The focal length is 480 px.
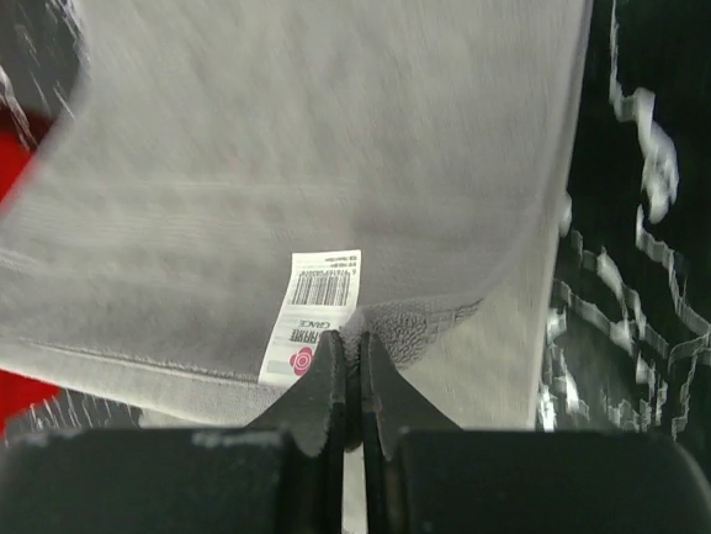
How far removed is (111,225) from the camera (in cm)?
33.8

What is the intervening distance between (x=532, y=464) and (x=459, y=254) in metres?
0.230

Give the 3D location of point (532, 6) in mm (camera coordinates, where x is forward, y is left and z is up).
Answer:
(228, -84, 123)

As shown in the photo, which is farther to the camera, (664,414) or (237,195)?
(237,195)

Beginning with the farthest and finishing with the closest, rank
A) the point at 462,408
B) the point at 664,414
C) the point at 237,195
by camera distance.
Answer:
the point at 237,195, the point at 462,408, the point at 664,414

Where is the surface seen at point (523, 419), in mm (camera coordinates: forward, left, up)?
(268, -94, -86)

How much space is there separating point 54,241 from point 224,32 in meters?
0.182

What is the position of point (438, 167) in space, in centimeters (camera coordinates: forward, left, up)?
(26.0, -4.4, 5.3)

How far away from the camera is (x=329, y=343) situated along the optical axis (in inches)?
5.19

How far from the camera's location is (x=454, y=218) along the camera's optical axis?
259 millimetres

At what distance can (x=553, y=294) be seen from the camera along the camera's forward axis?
0.247 m

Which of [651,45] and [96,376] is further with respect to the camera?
[96,376]

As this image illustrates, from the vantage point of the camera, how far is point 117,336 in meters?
0.262

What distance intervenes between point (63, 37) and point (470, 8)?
357 mm

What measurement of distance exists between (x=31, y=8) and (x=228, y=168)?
0.275m

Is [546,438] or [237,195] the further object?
[237,195]

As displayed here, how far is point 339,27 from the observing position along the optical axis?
0.914 feet

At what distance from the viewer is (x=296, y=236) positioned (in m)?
0.290

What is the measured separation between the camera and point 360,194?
0.918 feet

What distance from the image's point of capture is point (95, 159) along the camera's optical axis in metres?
0.375

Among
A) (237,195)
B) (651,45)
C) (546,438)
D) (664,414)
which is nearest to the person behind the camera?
(546,438)

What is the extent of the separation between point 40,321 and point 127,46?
0.703ft

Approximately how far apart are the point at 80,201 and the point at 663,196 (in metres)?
0.368
